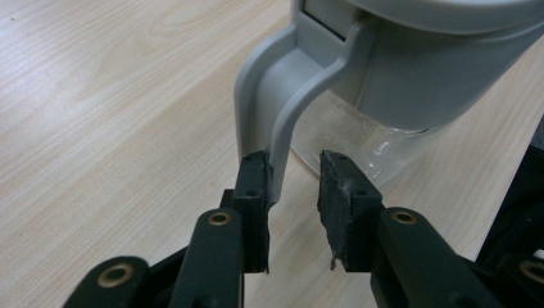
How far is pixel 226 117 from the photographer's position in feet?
0.585

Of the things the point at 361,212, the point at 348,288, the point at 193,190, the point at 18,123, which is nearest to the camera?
the point at 361,212

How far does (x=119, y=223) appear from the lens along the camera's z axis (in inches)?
5.74

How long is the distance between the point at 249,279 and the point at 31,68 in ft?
0.701

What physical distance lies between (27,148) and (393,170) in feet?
0.717

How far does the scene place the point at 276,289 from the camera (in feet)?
0.430

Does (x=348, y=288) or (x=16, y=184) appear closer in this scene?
(x=348, y=288)

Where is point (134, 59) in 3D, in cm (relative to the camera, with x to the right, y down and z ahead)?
(-10.1, -7.0, 20.3)

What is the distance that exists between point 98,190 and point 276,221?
0.101 m

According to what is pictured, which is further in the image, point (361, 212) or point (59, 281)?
point (59, 281)

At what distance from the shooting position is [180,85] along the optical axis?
0.627 ft

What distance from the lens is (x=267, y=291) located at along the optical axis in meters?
0.131

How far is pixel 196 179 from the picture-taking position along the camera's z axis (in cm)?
15.8

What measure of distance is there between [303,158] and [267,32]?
11.5 centimetres

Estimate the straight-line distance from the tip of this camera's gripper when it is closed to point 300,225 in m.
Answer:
0.044

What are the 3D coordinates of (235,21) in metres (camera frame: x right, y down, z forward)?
(-0.030, -0.107, 0.224)

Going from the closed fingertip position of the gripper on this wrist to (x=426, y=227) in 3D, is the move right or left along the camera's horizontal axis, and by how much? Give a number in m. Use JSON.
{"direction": "right", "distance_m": 0.027}

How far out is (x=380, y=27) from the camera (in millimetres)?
68

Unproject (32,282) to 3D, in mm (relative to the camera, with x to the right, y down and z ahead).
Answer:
(-114, 61, 132)

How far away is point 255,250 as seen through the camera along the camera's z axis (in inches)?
3.01

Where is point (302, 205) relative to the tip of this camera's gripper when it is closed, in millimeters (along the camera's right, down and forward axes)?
(7, 20, 37)

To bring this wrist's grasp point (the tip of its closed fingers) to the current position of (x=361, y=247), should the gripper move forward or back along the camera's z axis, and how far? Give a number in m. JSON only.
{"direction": "back", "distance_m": 0.037}

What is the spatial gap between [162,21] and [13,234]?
176 mm

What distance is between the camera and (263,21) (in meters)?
0.224

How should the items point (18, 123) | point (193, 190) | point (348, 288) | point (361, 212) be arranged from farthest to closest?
point (18, 123)
point (193, 190)
point (348, 288)
point (361, 212)

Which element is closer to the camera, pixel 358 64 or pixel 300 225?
pixel 358 64
